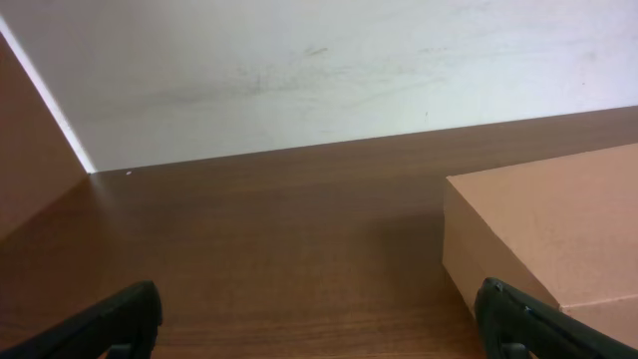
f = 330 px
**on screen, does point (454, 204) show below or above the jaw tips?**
above

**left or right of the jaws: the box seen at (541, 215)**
right

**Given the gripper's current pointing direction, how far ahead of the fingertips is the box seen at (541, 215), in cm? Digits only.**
10.8

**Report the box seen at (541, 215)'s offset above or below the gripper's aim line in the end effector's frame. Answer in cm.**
down by 4.1

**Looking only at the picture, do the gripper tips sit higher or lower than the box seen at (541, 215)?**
lower

